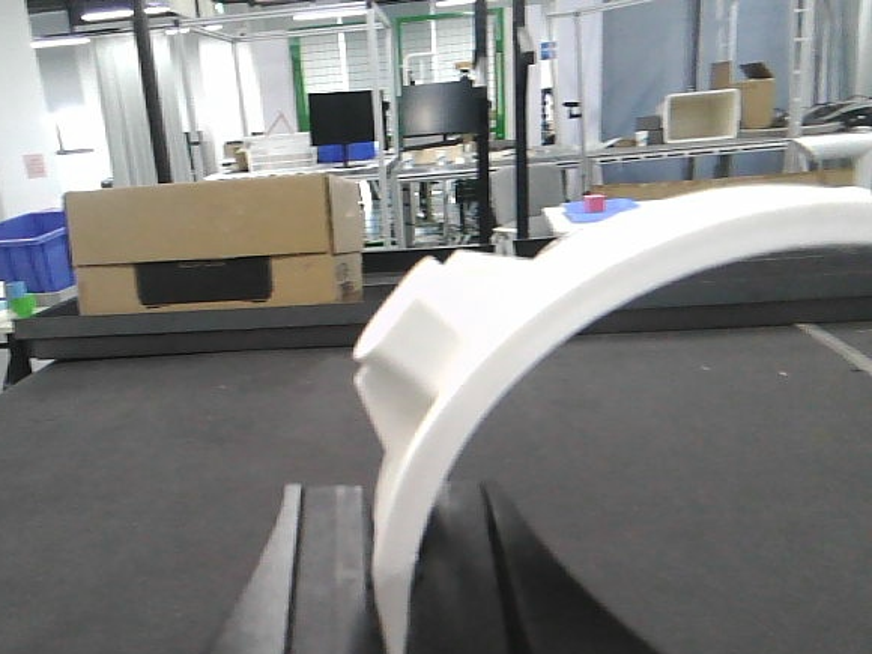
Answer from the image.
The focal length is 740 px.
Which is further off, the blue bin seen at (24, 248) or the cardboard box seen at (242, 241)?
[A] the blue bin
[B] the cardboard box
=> [A]
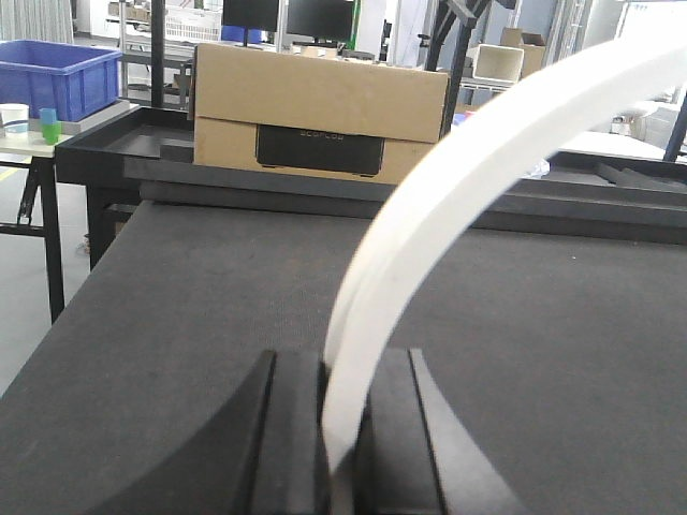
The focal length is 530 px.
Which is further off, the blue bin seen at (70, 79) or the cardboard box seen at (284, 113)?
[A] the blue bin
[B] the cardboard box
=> [A]
